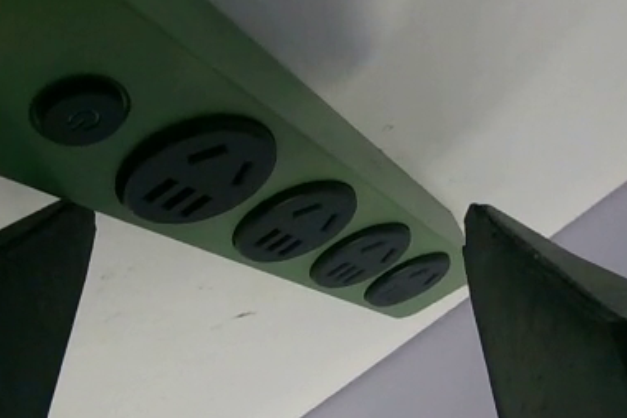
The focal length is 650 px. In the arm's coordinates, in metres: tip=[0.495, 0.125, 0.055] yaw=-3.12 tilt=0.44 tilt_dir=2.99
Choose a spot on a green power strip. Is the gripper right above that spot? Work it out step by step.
Green power strip: pixel (61, 65)
Going straight down, the gripper lands at: (260, 177)
Offset right in the image ≈ -0.032 m
Offset up in the image ≈ 0.051 m
Image right, in the arm's axes = (cos(yaw), sin(yaw)) = (cos(-3.12), sin(-3.12)) = (-1.000, -0.022)
Image up, in the arm's axes = (-sin(yaw), cos(yaw)) = (0.022, -1.000)
Move = offset right × image right + offset up × image up = -0.032 × (-1.000, -0.022) + 0.051 × (0.022, -1.000) = (0.033, -0.050) m
New position = tip + move = (0.495, 0.125) + (0.033, -0.050) = (0.528, 0.075) m
Length of the move = √(0.033² + (-0.050)²) = 0.060 m
Lined up (within 0.02 m)? 0.060 ≥ 0.02, so no
